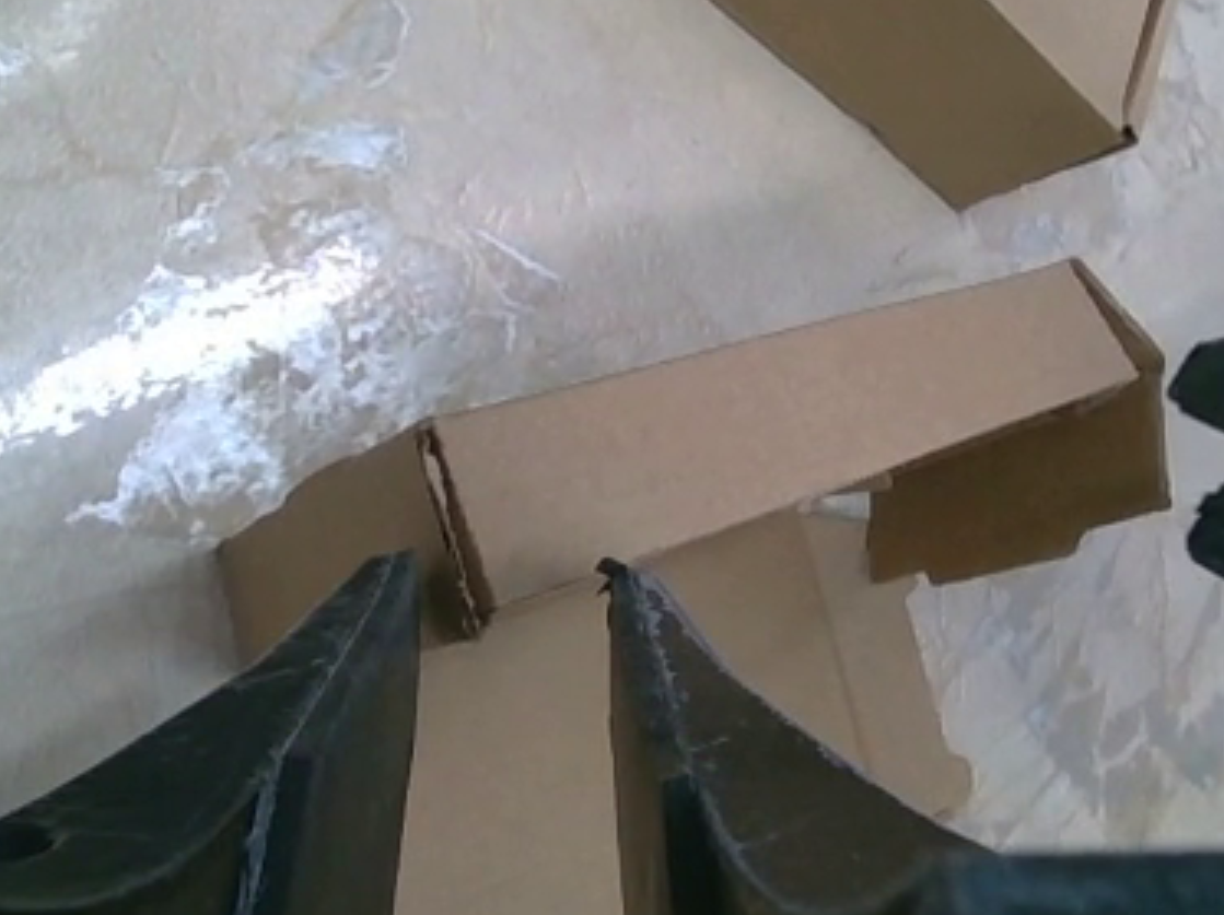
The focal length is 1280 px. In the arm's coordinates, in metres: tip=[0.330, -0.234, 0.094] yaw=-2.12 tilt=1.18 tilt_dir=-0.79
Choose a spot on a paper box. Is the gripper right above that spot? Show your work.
Paper box: pixel (995, 424)
Going straight down, the gripper lands at: (511, 589)
Gap right in the image: about 0.080 m
Gap up in the image: about 0.029 m
Image right, in the arm's axes = (cos(yaw), sin(yaw)) = (cos(-2.12), sin(-2.12)) = (-0.522, -0.853)
Image up, in the arm's axes = (-sin(yaw), cos(yaw)) = (0.853, -0.522)
Move = gap right * image right + gap up * image up = 0.080 * (-0.522, -0.853) + 0.029 * (0.853, -0.522) = (-0.017, -0.083) m
New position = tip + move = (0.330, -0.234) + (-0.017, -0.083) = (0.313, -0.317) m
Length of the move = sqrt((-0.017)^2 + (-0.083)^2) = 0.085 m
Lined up (within 0.02 m)? 0.085 >= 0.02, so no
